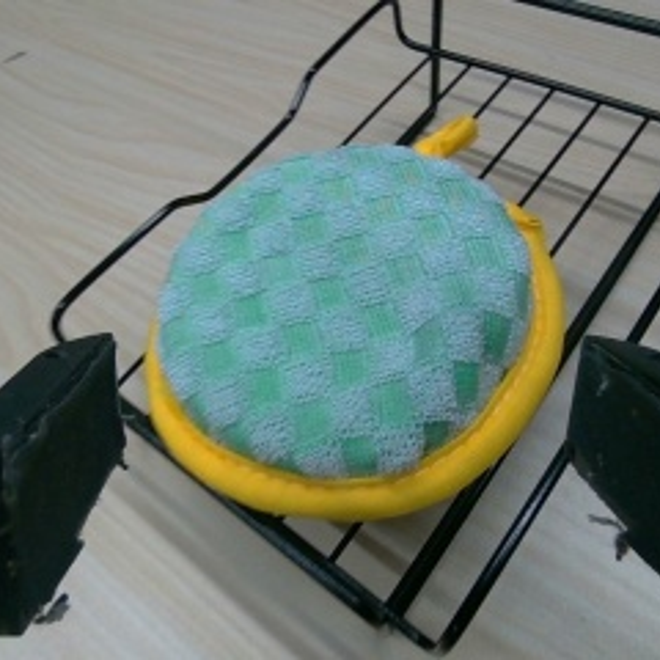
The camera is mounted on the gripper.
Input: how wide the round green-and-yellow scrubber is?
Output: 0.119 metres
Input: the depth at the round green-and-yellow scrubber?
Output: 0.149 metres
